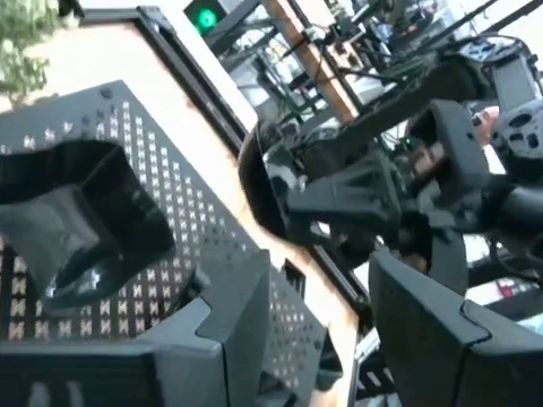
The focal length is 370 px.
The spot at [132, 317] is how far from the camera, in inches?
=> 9 inches
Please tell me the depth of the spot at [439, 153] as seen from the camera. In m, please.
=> 0.23 meters
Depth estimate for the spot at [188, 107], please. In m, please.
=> 0.65 meters
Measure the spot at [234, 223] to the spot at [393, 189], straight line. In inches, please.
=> 6 inches
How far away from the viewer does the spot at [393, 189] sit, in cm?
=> 26 centimeters
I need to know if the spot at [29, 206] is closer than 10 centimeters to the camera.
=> no
